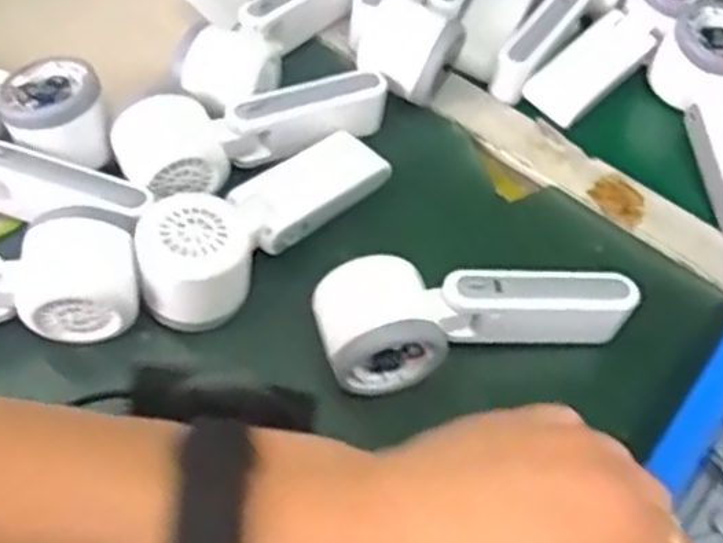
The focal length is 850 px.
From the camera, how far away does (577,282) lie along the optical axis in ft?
1.485

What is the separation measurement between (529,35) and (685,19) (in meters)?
0.107

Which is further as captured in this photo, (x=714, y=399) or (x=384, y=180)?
(x=384, y=180)

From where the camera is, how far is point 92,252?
44.3 centimetres

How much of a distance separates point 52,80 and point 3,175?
68 mm

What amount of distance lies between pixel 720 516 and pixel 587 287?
128 millimetres

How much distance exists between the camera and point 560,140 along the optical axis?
1.851 feet

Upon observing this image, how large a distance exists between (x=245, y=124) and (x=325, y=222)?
0.076 meters

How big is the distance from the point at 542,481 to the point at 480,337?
0.603ft

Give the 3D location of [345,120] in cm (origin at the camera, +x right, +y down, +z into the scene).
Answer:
(-1.0, -9.6, 53.8)

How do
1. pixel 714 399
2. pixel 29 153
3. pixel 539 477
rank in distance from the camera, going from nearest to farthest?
pixel 539 477 → pixel 714 399 → pixel 29 153

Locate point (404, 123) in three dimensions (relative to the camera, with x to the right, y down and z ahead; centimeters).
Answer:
(2.9, -10.0, 57.1)

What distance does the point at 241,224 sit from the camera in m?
0.463

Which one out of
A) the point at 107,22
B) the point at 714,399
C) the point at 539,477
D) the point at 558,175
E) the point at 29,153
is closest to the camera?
the point at 539,477

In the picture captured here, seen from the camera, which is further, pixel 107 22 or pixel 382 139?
pixel 107 22

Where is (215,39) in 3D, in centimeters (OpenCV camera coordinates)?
(-9.1, -14.4, 52.3)

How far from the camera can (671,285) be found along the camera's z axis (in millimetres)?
504

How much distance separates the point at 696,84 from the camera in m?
0.574

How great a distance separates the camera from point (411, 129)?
0.571 m

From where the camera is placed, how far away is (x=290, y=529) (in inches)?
10.06

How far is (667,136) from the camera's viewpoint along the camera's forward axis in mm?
605

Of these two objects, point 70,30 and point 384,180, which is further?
point 70,30
